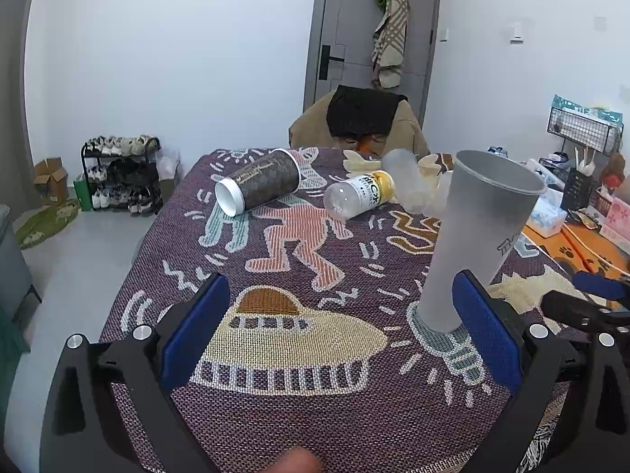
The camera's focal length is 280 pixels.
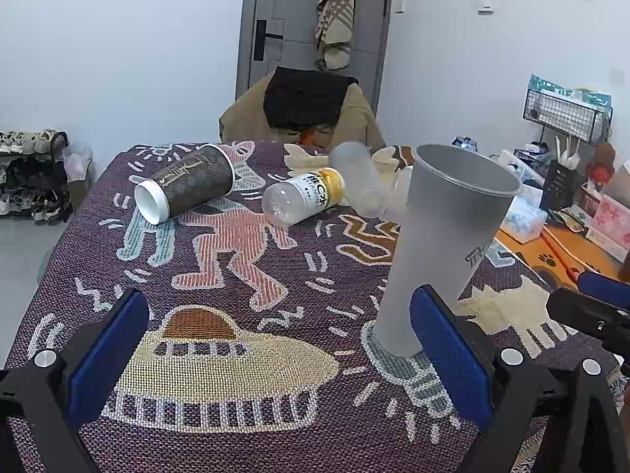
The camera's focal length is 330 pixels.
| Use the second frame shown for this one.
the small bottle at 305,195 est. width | 2.4 inches |
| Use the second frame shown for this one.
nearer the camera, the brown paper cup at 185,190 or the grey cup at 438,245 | the grey cup |
